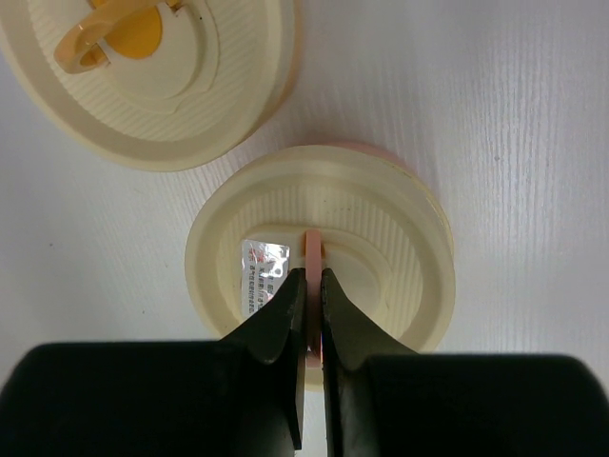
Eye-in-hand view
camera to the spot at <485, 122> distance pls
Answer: 19.6 cm
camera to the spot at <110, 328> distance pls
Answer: 28.9 cm
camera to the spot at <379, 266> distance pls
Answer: 15.4 cm
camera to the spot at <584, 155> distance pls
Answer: 19.6 cm
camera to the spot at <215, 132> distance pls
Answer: 15.8 cm
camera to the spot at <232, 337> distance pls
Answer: 8.0 cm
